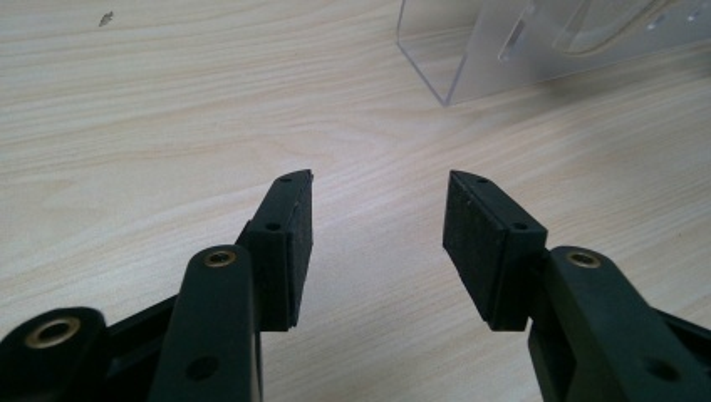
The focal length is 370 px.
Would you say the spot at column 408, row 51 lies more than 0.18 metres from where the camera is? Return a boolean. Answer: True
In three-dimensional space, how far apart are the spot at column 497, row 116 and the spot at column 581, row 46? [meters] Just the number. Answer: 0.053
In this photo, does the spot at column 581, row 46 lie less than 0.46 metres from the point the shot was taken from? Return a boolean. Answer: True
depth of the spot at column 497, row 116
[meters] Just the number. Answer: 0.214
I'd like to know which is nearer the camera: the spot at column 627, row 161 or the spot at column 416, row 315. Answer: spot at column 416, row 315
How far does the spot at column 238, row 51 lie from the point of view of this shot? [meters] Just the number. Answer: 0.221
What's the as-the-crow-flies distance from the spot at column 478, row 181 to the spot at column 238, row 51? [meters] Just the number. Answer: 0.182
